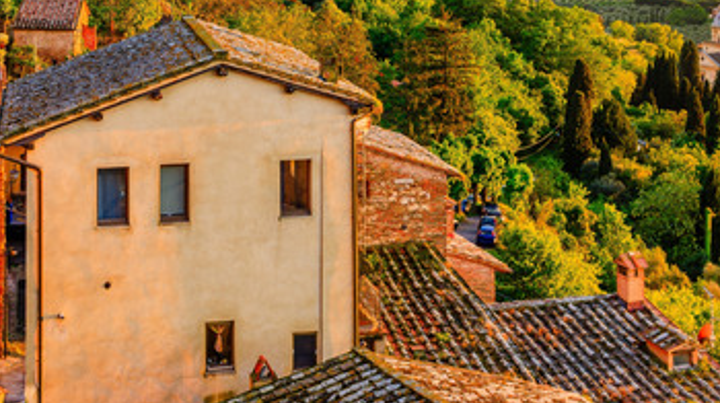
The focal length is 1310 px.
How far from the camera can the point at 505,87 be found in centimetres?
7471

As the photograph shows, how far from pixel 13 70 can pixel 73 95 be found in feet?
96.9

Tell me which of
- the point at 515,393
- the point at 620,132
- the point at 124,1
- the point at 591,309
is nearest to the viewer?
the point at 515,393

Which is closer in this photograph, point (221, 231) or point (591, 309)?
point (221, 231)

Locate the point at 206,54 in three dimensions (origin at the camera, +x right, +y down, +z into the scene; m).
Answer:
(-1.95, -1.87, 16.53)

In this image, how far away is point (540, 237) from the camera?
4048 cm

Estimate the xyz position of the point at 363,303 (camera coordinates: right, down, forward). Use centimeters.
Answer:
(4, 156, 2022)

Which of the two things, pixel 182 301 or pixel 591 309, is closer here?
pixel 182 301

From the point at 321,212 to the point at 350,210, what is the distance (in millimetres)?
435

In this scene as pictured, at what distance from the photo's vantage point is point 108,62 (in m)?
18.4

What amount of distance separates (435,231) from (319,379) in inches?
399

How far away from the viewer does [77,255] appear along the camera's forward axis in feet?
53.8

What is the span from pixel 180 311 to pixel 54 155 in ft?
8.49

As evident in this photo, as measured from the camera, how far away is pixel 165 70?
16.4m

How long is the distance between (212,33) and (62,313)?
4.64 m

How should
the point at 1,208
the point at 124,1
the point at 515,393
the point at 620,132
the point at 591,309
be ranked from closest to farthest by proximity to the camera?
1. the point at 515,393
2. the point at 591,309
3. the point at 1,208
4. the point at 124,1
5. the point at 620,132

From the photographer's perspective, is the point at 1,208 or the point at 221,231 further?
the point at 1,208

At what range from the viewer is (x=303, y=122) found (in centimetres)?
1705

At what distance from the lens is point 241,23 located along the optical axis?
173 feet

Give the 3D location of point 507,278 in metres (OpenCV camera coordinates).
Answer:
(4.35, 2.29, 39.40)

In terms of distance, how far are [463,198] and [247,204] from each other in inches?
1563

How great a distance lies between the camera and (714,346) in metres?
32.5

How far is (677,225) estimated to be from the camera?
65652mm
